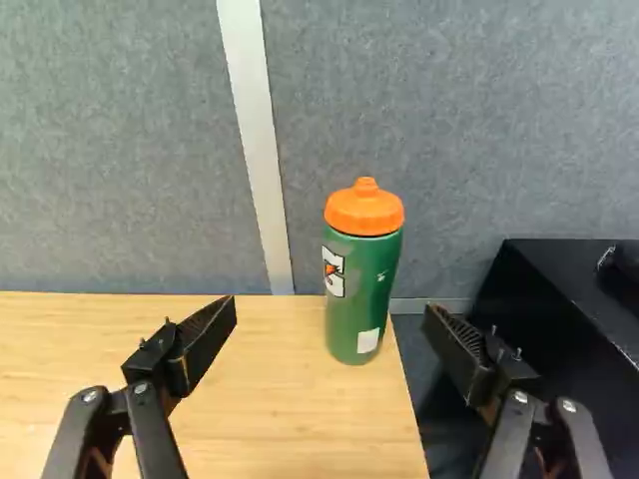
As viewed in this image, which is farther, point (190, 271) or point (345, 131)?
point (190, 271)

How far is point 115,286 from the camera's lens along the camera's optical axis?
41.9 centimetres

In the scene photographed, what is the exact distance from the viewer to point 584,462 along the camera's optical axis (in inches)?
2.98

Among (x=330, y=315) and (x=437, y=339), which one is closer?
(x=437, y=339)

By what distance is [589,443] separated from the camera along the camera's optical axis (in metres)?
0.082

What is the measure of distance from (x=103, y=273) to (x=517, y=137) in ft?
2.160

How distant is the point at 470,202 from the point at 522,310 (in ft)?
0.526

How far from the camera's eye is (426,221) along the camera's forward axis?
13.99 inches

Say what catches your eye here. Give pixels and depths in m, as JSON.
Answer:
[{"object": "green bottle", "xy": [360, 289], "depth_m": 0.221}, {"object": "grey partition", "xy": [131, 141], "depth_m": 0.289}, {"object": "wooden table", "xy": [269, 419], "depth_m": 0.248}]

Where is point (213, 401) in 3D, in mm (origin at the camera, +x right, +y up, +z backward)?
(-129, -168, -261)

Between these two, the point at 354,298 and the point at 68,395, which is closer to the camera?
the point at 354,298

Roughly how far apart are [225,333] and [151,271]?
13.04 inches

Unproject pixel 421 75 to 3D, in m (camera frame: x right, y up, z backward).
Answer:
(0.101, 0.190, -0.256)

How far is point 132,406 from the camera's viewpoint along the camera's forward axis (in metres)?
0.094

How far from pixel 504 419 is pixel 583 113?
0.376m

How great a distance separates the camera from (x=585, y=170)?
1.020ft

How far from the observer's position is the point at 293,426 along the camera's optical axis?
0.243m

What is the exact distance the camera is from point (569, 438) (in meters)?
0.084
